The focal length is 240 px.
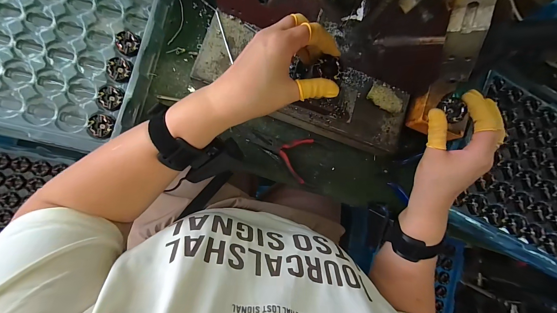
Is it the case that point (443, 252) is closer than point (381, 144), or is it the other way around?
point (381, 144)

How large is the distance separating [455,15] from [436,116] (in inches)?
6.58

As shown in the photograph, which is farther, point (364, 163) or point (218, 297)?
point (364, 163)

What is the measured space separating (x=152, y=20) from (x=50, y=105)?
6.82 inches

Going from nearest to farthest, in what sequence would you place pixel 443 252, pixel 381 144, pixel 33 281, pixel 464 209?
pixel 33 281, pixel 381 144, pixel 464 209, pixel 443 252

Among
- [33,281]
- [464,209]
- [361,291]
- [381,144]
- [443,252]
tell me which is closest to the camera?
[33,281]

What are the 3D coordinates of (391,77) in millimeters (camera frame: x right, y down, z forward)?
(163, -114, 351)

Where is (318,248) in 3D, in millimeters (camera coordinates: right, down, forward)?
(47, 111, 293)

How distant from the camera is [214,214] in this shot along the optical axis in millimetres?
290

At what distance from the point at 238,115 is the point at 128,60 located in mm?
218

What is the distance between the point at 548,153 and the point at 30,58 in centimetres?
78.5

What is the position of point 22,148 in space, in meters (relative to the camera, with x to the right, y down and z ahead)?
(-0.553, -0.017, 0.527)

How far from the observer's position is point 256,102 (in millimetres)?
226

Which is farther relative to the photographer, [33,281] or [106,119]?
[106,119]

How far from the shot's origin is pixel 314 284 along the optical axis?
24.8cm

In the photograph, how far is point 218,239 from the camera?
0.831 feet

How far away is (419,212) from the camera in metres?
0.32

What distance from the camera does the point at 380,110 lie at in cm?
34.4

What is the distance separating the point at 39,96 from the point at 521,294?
133.4cm

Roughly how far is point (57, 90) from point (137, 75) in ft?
0.34

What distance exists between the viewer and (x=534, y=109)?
40.8 cm

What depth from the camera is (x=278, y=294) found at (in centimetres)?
22.3

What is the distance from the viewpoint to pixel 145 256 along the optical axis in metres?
0.23
